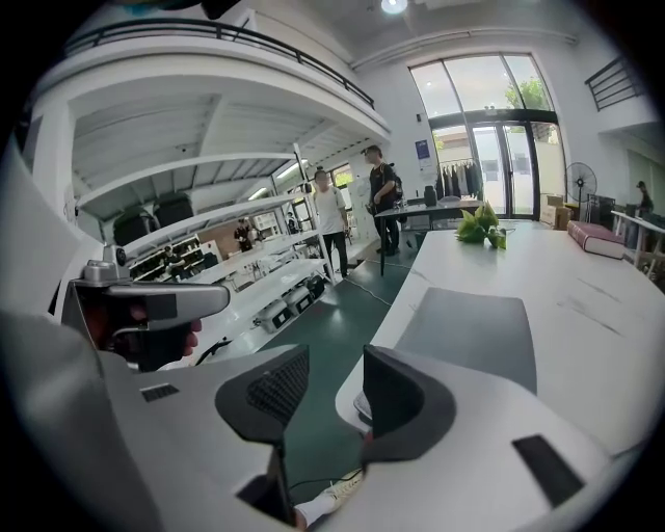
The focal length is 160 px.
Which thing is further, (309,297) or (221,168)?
(309,297)

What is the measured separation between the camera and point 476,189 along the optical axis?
2616mm

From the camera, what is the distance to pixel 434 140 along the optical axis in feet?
9.314

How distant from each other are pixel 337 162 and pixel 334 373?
16.621 feet

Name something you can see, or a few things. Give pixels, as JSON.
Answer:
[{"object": "notebook", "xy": [467, 325]}]

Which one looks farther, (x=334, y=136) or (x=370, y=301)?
(x=334, y=136)

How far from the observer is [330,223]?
235.1 cm

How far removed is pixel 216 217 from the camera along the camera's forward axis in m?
1.018

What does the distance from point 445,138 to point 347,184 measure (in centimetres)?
283.6

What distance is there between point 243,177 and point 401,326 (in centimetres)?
205.7

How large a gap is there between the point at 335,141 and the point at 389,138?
53.59 inches

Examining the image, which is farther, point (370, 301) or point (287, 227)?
point (287, 227)

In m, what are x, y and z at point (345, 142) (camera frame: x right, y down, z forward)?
(0.206, -3.213, 3.453)

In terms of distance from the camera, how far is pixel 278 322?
65.99 inches

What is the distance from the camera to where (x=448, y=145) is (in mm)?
2749

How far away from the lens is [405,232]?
3.666 meters

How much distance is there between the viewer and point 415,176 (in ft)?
11.029

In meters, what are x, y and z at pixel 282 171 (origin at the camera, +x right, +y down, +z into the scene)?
(-1.406, -2.396, 3.502)
